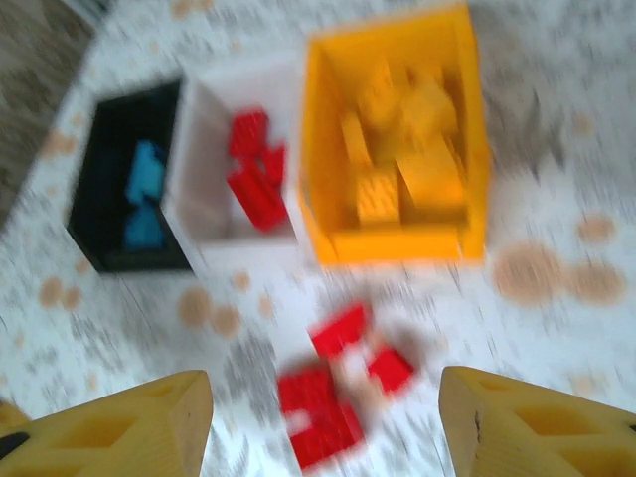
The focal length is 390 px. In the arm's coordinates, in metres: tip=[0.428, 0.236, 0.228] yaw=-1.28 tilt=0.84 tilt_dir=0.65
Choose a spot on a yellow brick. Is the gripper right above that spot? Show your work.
Yellow brick: pixel (352, 128)
Spot straight below the gripper: (432, 375)
Error right in the image ≈ -0.039 m
Error up in the image ≈ 0.195 m
Image right, in the arm's axes = (cos(yaw), sin(yaw)) = (cos(-1.28), sin(-1.28)) = (0.287, -0.958)
Image up, in the arm's axes = (-sin(yaw), cos(yaw)) = (0.958, 0.287)
Move = error right × image right + error up × image up = -0.039 × (0.287, -0.958) + 0.195 × (0.958, 0.287) = (0.176, 0.093) m
Target = tip + move = (0.428, 0.236) + (0.176, 0.093) = (0.604, 0.329) m
Distance to move = √(0.176² + 0.093²) = 0.199 m
Lined up (within 0.02 m)? 0.199 ≥ 0.02, so no
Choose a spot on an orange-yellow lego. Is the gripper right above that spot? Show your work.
Orange-yellow lego: pixel (415, 104)
Spot straight below the gripper: (432, 375)
Error right in the image ≈ 0.016 m, ignoring height (the point only appears left of the landing spot because of the viewpoint)
Error up in the image ≈ 0.192 m
Image right, in the arm's axes = (cos(yaw), sin(yaw)) = (cos(-1.28), sin(-1.28)) = (0.287, -0.958)
Image up, in the arm's axes = (-sin(yaw), cos(yaw)) = (0.958, 0.287)
Move = error right × image right + error up × image up = 0.016 × (0.287, -0.958) + 0.192 × (0.958, 0.287) = (0.189, 0.040) m
Target = tip + move = (0.428, 0.236) + (0.189, 0.040) = (0.617, 0.276) m
Distance to move = √(0.189² + 0.040²) = 0.193 m
Lined up (within 0.02 m)? 0.193 ≥ 0.02, so no
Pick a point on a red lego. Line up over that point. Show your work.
Red lego: pixel (248, 136)
Spot straight below the gripper: (432, 375)
Error right in the image ≈ -0.148 m
Error up in the image ≈ 0.226 m
Image right, in the arm's axes = (cos(yaw), sin(yaw)) = (cos(-1.28), sin(-1.28)) = (0.287, -0.958)
Image up, in the arm's axes = (-sin(yaw), cos(yaw)) = (0.958, 0.287)
Move = error right × image right + error up × image up = -0.148 × (0.287, -0.958) + 0.226 × (0.958, 0.287) = (0.174, 0.207) m
Target = tip + move = (0.428, 0.236) + (0.174, 0.207) = (0.602, 0.443) m
Distance to move = √(0.174² + 0.207²) = 0.270 m
Lined up to begin with (within 0.02 m)? 0.270 ≥ 0.02, so no
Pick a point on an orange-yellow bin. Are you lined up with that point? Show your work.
Orange-yellow bin: pixel (435, 37)
Spot straight below the gripper: (432, 375)
Error right in the image ≈ 0.037 m
Error up in the image ≈ 0.239 m
Image right, in the arm's axes = (cos(yaw), sin(yaw)) = (cos(-1.28), sin(-1.28)) = (0.287, -0.958)
Image up, in the arm's axes = (-sin(yaw), cos(yaw)) = (0.958, 0.287)
Move = error right × image right + error up × image up = 0.037 × (0.287, -0.958) + 0.239 × (0.958, 0.287) = (0.240, 0.033) m
Target = tip + move = (0.428, 0.236) + (0.240, 0.033) = (0.668, 0.269) m
Distance to move = √(0.240² + 0.033²) = 0.242 m
Lined up (within 0.02 m)? 0.242 ≥ 0.02, so no
